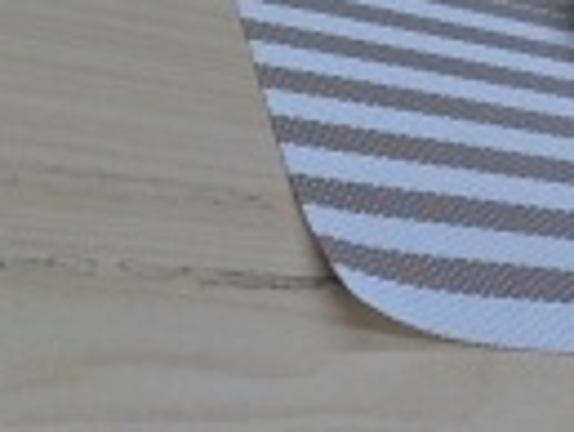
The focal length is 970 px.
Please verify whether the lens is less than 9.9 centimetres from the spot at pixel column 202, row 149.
no
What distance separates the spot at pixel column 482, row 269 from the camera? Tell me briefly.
About 20.9 centimetres from the camera.
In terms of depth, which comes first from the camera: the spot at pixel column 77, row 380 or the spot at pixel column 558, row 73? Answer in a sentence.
That's the spot at pixel column 77, row 380.
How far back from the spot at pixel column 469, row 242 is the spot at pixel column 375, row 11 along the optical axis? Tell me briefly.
Roughly 8.1 centimetres.
